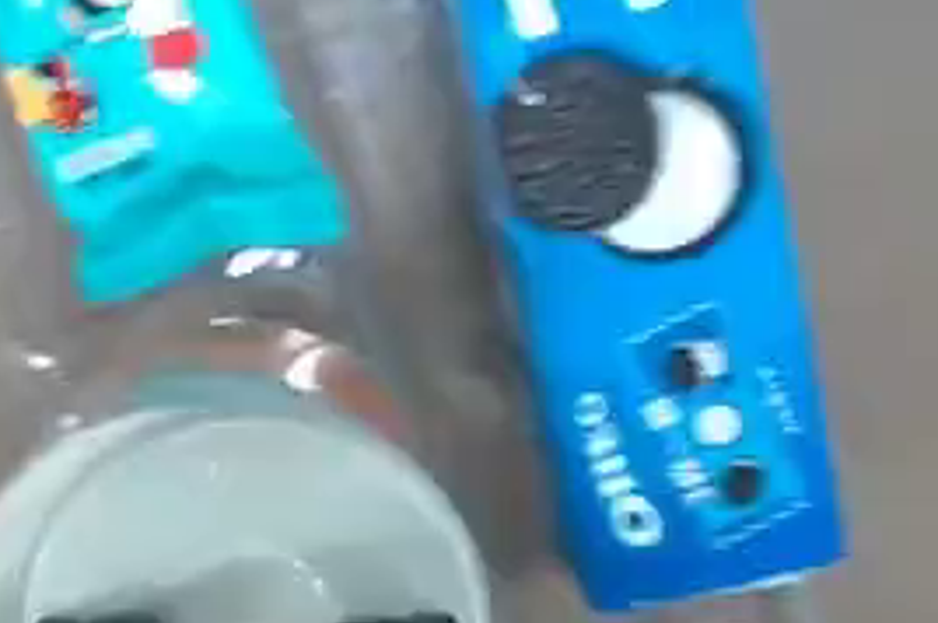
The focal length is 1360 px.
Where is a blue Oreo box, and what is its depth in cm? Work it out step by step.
Pixel: (638, 194)
Opposite edges: (498, 234), (779, 177)
Size in pixels = √((779 − 498)² + (234 − 177)²) = 287 px
Physical size ≈ 6.3 cm
Distance = focal length × physical size / size in pixels = 1360 × 6.3 / 287 = 29.9 cm
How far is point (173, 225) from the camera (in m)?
0.26
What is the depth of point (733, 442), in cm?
30.5
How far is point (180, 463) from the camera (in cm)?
15.7
